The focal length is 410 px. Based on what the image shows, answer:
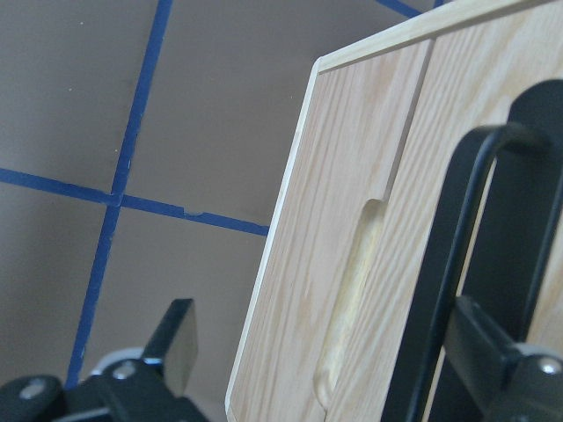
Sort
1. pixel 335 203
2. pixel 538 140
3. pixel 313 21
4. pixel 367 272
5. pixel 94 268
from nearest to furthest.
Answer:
pixel 538 140 → pixel 367 272 → pixel 335 203 → pixel 94 268 → pixel 313 21

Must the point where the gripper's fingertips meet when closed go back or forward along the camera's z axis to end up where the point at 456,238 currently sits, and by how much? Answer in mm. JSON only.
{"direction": "back", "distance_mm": 31}

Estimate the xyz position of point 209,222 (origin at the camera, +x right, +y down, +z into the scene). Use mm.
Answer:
(-67, 11, 350)

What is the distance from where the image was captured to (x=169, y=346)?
0.11 metres

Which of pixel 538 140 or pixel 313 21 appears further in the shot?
pixel 313 21

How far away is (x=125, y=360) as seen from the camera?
0.10 m

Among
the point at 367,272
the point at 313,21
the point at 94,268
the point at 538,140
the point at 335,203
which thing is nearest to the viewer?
the point at 538,140

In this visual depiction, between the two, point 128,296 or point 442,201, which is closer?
point 442,201

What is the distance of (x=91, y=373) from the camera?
33.8 cm

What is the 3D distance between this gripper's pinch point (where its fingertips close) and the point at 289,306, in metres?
0.15

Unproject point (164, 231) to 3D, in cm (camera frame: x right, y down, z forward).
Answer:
(-10.3, 1.8, 33.8)

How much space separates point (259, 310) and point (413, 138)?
20.8 cm

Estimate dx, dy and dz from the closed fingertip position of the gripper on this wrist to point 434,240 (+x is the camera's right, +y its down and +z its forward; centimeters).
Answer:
(3.6, -2.9, -2.4)

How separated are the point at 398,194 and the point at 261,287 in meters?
0.18

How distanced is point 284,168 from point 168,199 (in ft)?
0.34

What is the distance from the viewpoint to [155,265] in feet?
1.12

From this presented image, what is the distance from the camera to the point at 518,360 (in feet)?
0.34

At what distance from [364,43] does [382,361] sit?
202 mm

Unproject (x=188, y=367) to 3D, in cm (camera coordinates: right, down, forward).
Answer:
(-3.3, 5.2, 13.5)

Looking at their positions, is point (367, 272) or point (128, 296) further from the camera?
point (128, 296)

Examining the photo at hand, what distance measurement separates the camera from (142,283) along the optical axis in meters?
0.34

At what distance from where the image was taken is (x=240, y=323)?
0.38 meters

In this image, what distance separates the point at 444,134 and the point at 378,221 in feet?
0.21

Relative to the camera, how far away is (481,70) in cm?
17.6

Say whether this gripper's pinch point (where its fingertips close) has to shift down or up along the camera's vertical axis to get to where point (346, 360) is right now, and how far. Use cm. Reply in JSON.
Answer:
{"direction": "down", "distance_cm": 4.4}

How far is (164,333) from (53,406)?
3.3 cm

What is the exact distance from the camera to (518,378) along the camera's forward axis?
0.10 meters
